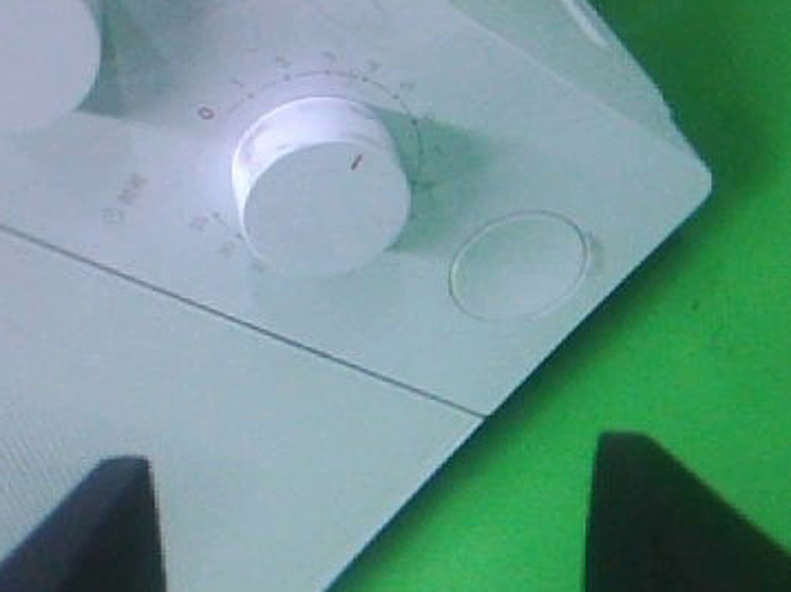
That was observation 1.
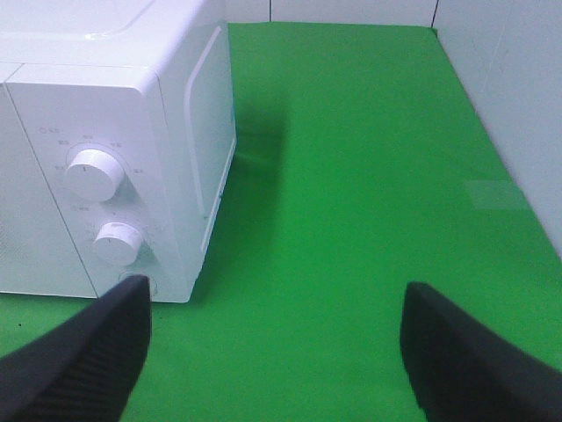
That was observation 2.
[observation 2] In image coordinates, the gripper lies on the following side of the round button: right.
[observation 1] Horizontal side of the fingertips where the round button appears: right
